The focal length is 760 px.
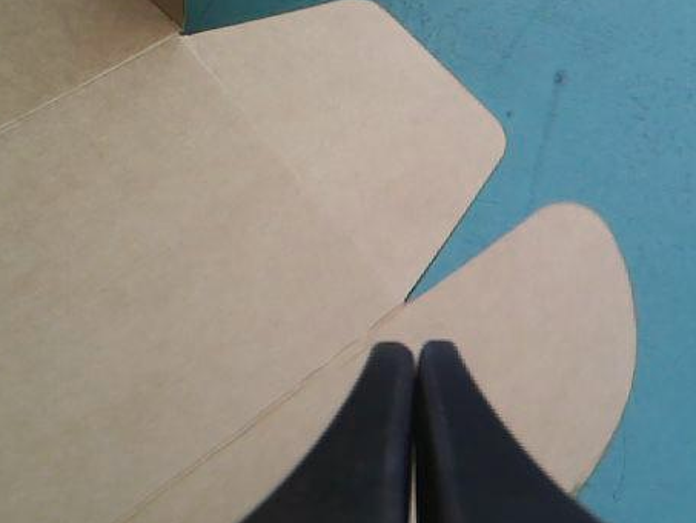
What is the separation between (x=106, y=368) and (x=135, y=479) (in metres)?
0.043

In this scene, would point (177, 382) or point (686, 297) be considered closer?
point (177, 382)

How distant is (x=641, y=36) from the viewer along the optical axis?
39.9 cm

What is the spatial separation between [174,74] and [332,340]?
15.5cm

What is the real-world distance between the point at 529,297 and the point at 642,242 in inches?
2.51

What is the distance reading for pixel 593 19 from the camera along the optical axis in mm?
405

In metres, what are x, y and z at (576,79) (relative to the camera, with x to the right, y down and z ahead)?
(0.120, -0.096, 0.387)

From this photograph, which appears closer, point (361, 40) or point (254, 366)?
point (254, 366)

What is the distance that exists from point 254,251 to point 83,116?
10.5cm

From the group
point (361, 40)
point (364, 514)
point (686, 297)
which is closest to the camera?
point (364, 514)

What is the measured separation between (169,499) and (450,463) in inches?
8.34

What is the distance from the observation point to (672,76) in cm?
38.7

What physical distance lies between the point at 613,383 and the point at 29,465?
0.223 meters

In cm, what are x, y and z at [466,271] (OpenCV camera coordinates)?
(5.2, 0.4, 33.3)

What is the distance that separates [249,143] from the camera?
1.133 feet

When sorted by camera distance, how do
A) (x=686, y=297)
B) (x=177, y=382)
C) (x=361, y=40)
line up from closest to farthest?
(x=177, y=382)
(x=686, y=297)
(x=361, y=40)

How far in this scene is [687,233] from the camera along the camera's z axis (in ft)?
1.134

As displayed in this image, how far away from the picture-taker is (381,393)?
0.101m

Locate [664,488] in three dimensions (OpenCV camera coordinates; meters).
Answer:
(0.123, 0.087, 0.297)

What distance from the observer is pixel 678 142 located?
14.49 inches

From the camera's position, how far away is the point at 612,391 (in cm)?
31.3

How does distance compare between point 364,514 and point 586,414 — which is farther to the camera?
point 586,414

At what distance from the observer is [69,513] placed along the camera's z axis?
27.3cm
